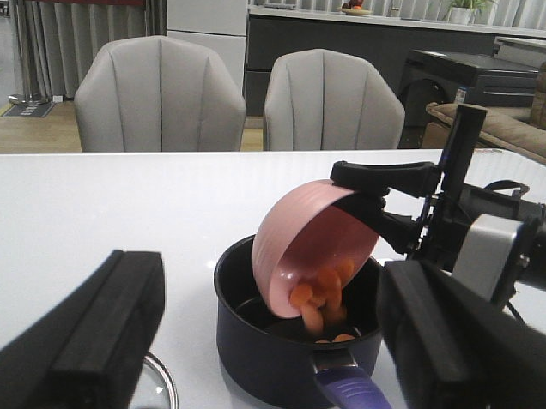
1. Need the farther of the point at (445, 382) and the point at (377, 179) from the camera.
The point at (377, 179)
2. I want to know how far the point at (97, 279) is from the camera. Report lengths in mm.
Approx. 87 millimetres
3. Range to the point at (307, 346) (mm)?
Approx. 327 millimetres
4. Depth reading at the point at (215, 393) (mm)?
Approx. 382 millimetres
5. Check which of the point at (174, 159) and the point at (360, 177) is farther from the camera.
The point at (174, 159)
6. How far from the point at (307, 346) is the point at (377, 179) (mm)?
Approx. 137 millimetres
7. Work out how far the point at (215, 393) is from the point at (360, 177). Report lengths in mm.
Approx. 230 millimetres
